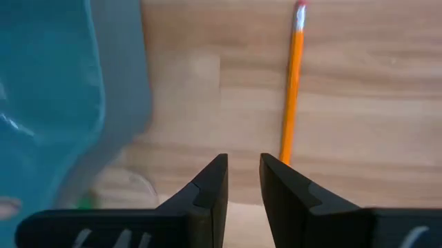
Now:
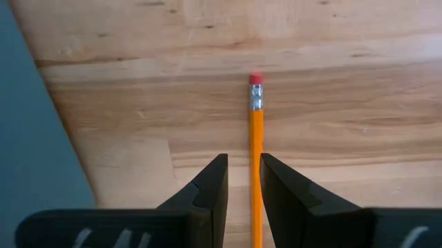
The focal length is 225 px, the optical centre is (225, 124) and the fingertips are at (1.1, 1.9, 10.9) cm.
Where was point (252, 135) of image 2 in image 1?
[292, 59]
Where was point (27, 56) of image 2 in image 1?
out of view
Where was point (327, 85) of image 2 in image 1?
[366, 12]
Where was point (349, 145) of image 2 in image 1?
[377, 76]
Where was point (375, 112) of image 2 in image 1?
[405, 43]
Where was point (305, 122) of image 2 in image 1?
[341, 48]
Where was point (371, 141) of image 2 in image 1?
[397, 74]
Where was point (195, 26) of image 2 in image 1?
out of view
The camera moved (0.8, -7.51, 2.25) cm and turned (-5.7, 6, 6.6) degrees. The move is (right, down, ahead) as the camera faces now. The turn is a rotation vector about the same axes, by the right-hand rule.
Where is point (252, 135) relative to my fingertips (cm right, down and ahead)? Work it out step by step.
In image 1: (292, 59)
Lens distortion: small
With the camera's turn undone = (292, 59) rotated by (5.7, -6, -6.6) degrees = (260, 30)
Parallax in y = 30 − 135 = -105 px
Pixels from centre = 30 − 124 = -94 px
Depth = (focal length × move down − pixels from centre × move ahead) ÷ parallax = (225 × (-7.51) − (-94) × 2.25) ÷ (-105) = (-1689.75 − (-211.5)) ÷ (-105) = -1478.25 ÷ (-105) = 14.1 cm
Right of the camera = (x − centre x) × depth ÷ focal length = (252 − 225) × 14.1 ÷ 225 = 1.7 cm
Down from the camera = (y − centre y) × depth ÷ focal length = (135 − 124) × 14.1 ÷ 225 = 0.7 cm
Offset = (right, down, depth) − fingertips = (1.7, 0.7, 14.1) − (1.1, 1.9, 10.9) = (0.6, -1.2, 3.2) cm
Would closing now pinch that exact spot? no
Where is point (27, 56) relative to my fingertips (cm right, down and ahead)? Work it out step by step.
In image 1: out of view, so can't triangulate
Depth by eye ≈ 11.0 cm
Right of the camera = (x − centre x) × depth ÷ focal length = (27 − 225) × 11.0 ÷ 225 = -9.7 cm
Down from the camera = (y − centre y) × depth ÷ focal length = (56 − 124) × 11.0 ÷ 225 = -3.3 cm
Offset = (right, down, depth) − fingertips = (-9.7, -3.3, 11.0) − (1.1, 1.9, 10.9) = (-10.8, -5.2, 0.1) cm
Would closing now pinch that exact spot? no
